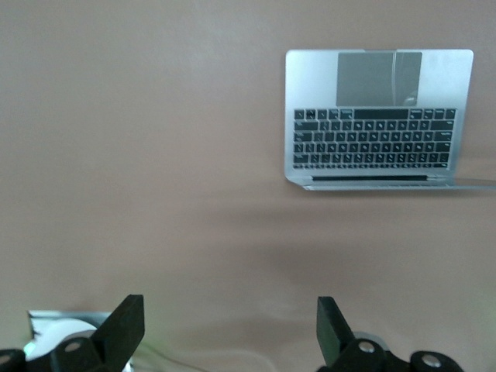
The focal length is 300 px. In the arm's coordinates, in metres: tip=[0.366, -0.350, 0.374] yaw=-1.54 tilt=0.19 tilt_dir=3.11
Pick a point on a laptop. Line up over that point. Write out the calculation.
Laptop: pixel (374, 116)
Where the gripper would land: (246, 165)
Offset right in the picture ≈ 0.219 m
Offset up in the picture ≈ 0.081 m
Picture right, in the arm's axes = (cos(yaw), sin(yaw)) = (cos(-1.54), sin(-1.54)) = (0.031, -1.000)
Picture up, in the arm's axes = (-sin(yaw), cos(yaw)) = (1.000, 0.031)
Move = offset right × picture right + offset up × picture up = 0.219 × (0.031, -1.000) + 0.081 × (1.000, 0.031) = (0.088, -0.216) m
Target = tip + move = (0.366, -0.350) + (0.088, -0.216) = (0.454, -0.566) m
Length of the move = √(0.088² + (-0.216)²) = 0.233 m
Lined up before moving (within 0.02 m)? 0.233 ≥ 0.02, so no
